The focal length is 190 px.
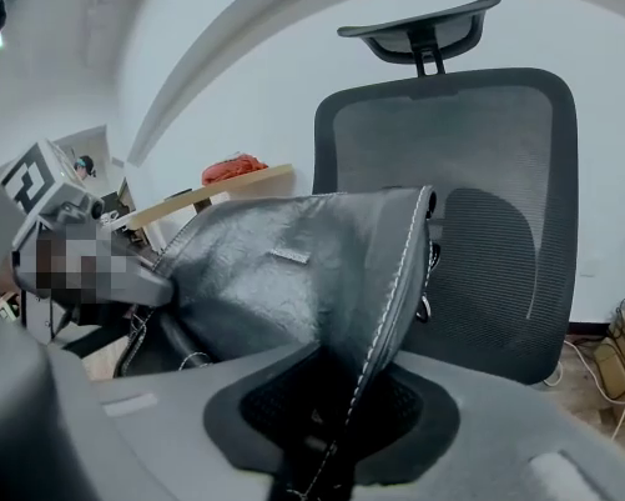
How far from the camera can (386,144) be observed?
30.8cm

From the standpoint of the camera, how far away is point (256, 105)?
718 mm

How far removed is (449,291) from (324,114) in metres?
0.457

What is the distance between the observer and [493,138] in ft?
0.612

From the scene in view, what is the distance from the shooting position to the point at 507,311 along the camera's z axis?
0.160 meters

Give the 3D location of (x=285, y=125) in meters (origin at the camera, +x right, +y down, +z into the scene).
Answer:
(-0.122, -0.505, 0.693)

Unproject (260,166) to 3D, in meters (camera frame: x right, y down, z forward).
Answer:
(-0.200, -0.312, 0.674)

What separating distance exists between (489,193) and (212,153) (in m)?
1.265

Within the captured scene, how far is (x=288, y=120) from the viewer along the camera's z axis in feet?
2.211

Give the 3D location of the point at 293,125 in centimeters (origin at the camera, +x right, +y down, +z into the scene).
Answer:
(-8.4, -49.1, 67.4)

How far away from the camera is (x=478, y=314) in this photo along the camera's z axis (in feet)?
0.615

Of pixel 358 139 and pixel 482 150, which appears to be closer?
pixel 482 150

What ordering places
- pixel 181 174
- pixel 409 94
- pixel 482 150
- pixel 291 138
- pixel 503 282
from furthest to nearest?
pixel 181 174 → pixel 291 138 → pixel 409 94 → pixel 482 150 → pixel 503 282

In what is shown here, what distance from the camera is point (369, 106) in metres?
0.353

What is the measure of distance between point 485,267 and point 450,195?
0.366 feet

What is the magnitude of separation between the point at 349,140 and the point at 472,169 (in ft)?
0.819

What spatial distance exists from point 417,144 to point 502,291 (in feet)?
0.872

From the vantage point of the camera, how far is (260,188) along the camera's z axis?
903 mm

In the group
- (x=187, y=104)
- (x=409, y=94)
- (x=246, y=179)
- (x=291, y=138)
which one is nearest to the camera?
(x=409, y=94)

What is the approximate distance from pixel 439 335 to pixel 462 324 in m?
0.038

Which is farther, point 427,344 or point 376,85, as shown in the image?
point 376,85

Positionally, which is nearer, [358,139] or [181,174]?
[358,139]

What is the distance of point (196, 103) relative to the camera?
92.0 cm
